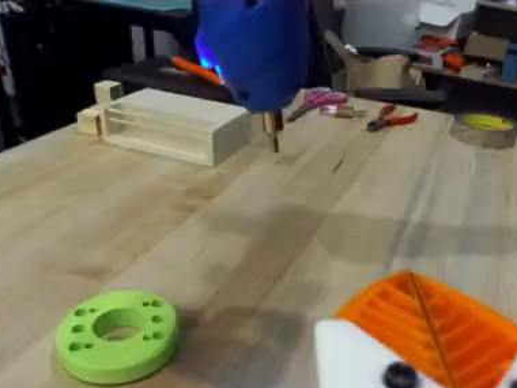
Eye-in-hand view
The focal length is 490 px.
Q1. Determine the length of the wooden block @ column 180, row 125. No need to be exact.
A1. 21 centimetres, roughly.

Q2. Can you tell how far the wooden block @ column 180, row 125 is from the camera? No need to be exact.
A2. Looks like 67 centimetres.

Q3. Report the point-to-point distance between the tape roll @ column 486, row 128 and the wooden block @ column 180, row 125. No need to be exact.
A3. 48 centimetres

